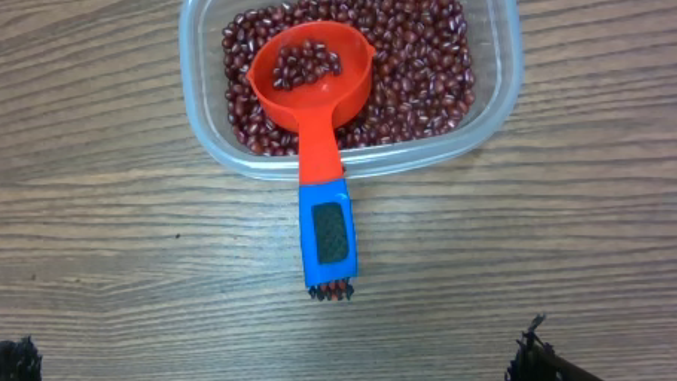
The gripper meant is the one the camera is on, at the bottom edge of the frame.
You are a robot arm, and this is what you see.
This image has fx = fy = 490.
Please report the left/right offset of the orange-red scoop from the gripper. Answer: right: 16 millimetres
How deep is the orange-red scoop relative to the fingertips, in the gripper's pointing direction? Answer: approximately 158 millimetres
